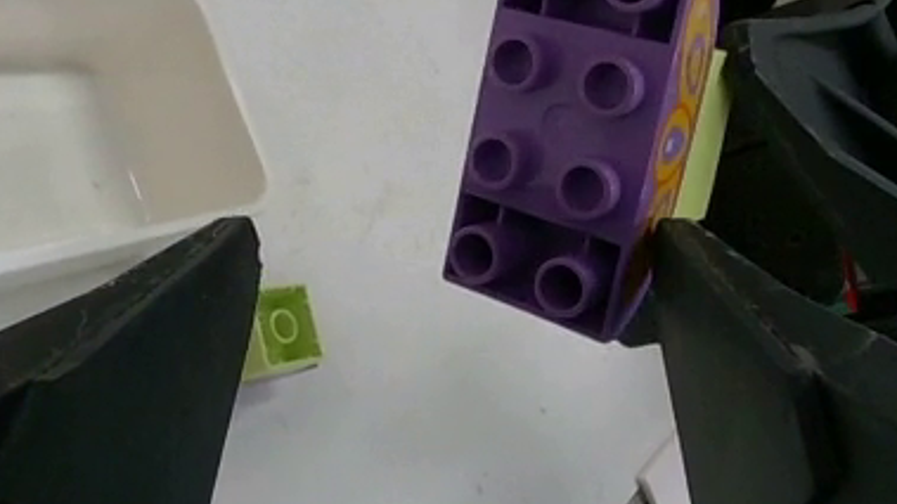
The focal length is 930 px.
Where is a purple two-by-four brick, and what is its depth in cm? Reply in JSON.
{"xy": [599, 22], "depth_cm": 14.5}
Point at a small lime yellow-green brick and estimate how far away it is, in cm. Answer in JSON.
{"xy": [285, 334], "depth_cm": 35.7}
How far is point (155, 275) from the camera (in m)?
0.12
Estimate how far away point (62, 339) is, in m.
0.09
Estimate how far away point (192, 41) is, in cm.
35.8
